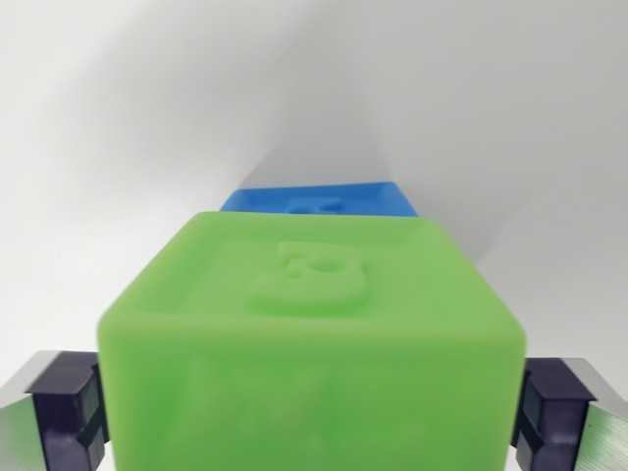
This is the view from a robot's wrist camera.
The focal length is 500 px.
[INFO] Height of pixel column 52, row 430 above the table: 8 centimeters
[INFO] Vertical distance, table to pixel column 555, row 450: 8 centimeters
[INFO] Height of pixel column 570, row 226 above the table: 0 centimeters
